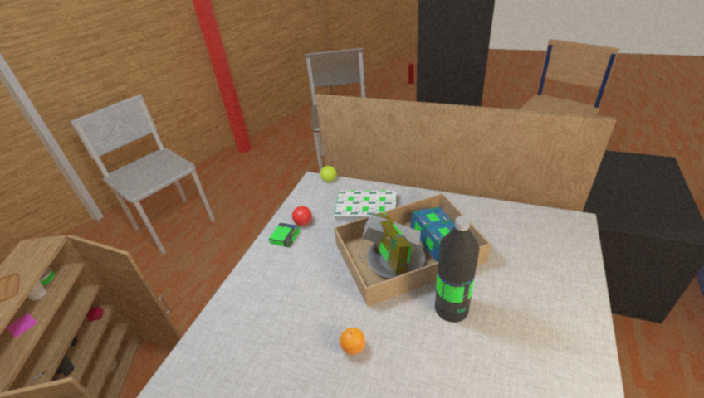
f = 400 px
**Measured from the camera, is the bottle @ column 456, row 272 farther than pixel column 7, row 361?**
no

**Check: the book @ column 363, row 204 nearer than 2000 mm to camera?**
yes

**how far away is the box @ column 393, row 246 from the camera in this shot**
around 1074 mm

**Judging from the image, how far is the book @ column 363, row 204 from the box @ column 393, row 246?**
around 319 mm

**Depth-wise, which is further back, pixel column 554, row 337 or pixel column 283, row 254?**
pixel column 283, row 254

**i need the depth for pixel column 374, row 229**
around 1129 mm

**How much distance separates the camera from pixel column 255, row 381?**
around 930 mm

**Distance of pixel column 152, row 253 from the lens?**
around 2581 mm

